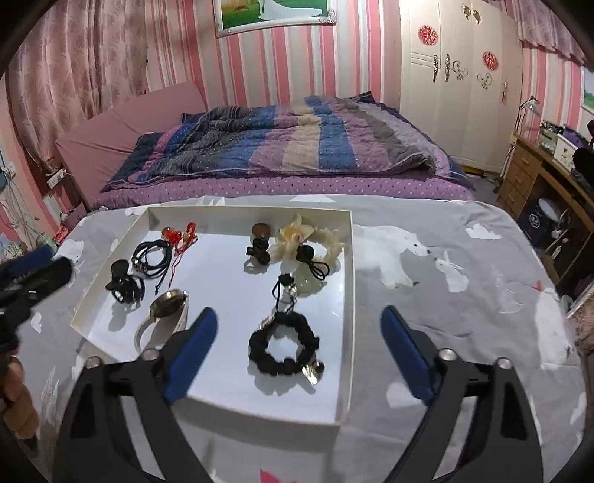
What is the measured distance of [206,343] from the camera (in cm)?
9.8

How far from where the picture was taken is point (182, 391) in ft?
0.219

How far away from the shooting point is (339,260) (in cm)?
27.0

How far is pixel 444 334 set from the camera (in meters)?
0.188

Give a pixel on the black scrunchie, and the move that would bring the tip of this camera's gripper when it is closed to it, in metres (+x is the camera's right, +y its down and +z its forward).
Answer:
(284, 343), offset (-0.013, 0.058, 0.073)

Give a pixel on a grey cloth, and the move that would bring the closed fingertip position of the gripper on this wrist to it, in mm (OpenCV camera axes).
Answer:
[464,297], offset (196, 27, 83)

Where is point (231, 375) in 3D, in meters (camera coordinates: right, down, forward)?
(-0.061, 0.120, 0.180)

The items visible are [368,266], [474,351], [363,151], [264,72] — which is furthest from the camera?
[264,72]

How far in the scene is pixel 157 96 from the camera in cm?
157.1

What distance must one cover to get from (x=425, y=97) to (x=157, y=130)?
2.503m

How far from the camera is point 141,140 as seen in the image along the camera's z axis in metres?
1.290

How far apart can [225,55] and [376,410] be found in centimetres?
307.2

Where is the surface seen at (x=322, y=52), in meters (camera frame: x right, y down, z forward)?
(0.279, -2.110, 1.855)

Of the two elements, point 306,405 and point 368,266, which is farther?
point 368,266

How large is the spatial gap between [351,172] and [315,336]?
84.6cm

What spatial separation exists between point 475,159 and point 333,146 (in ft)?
6.886

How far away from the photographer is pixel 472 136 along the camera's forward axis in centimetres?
171.3

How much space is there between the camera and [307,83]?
2145mm

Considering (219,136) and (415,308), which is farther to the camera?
(219,136)

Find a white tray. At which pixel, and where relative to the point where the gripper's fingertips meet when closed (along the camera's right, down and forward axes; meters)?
(345,334), offset (0.044, 0.050, 0.073)
